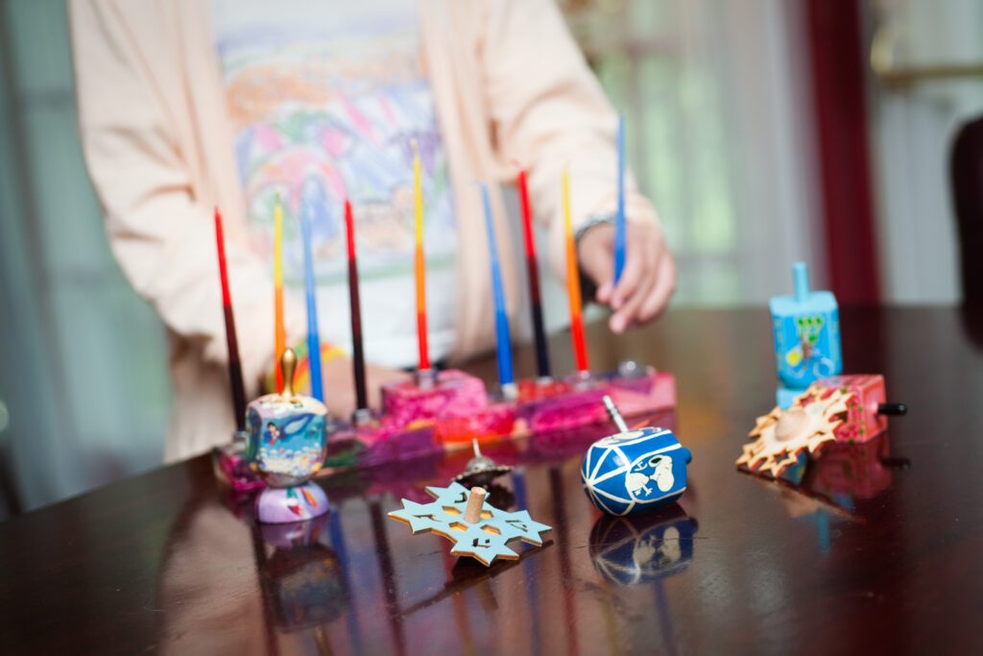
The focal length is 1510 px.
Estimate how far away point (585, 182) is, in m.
1.178
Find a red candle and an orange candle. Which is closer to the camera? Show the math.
Red candle: at (231, 331), depth ≈ 82.2 cm
Orange candle: at (573, 280), depth ≈ 91.7 cm
Depths: 82.2 < 91.7
Answer: red candle
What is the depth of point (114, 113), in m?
1.139
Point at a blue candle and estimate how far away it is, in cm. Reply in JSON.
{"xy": [311, 298], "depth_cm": 83.1}
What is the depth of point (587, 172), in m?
1.199
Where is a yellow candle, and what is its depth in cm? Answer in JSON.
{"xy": [419, 265], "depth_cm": 86.1}
